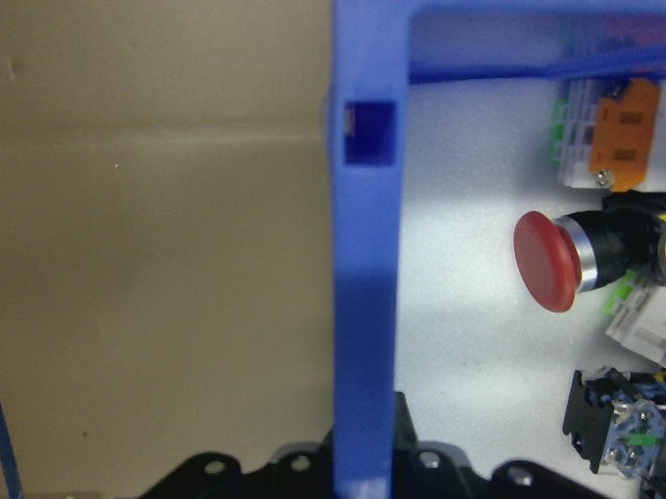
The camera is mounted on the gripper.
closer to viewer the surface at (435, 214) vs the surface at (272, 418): surface at (435, 214)
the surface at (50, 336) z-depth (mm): 297
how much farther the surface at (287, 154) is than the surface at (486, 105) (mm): 37
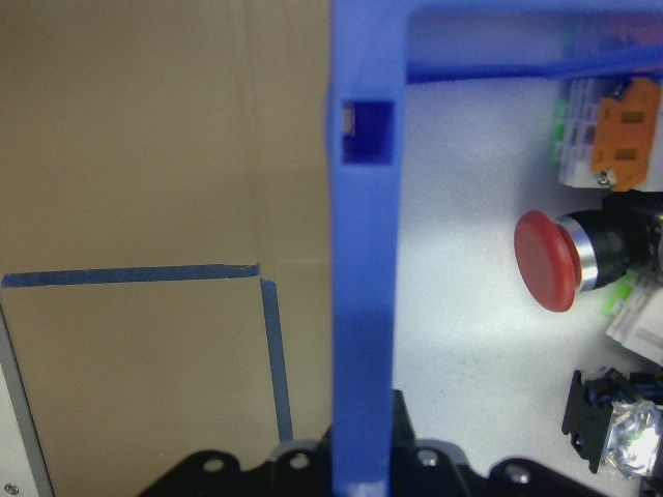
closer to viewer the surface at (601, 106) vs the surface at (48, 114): surface at (601, 106)
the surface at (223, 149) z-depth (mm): 295
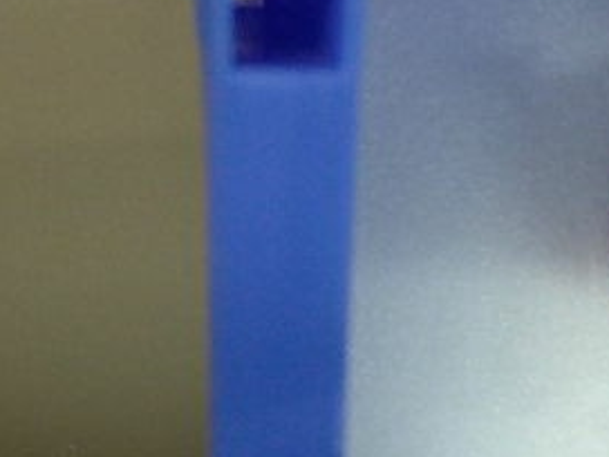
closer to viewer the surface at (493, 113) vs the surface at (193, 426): surface at (493, 113)
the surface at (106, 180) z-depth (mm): 334
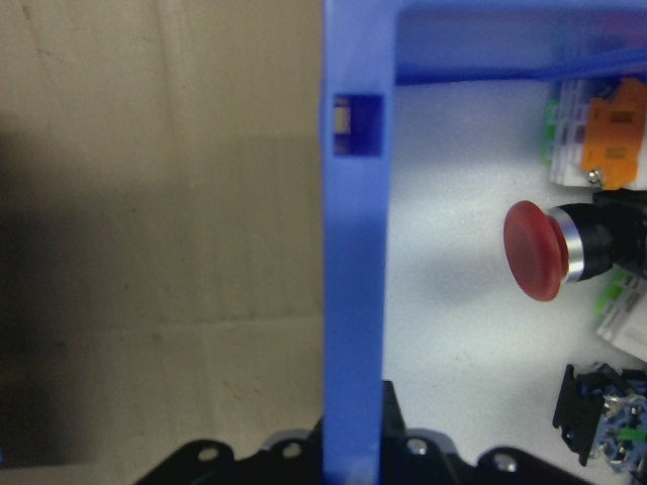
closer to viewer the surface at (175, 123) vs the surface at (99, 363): surface at (175, 123)
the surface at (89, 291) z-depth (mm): 308
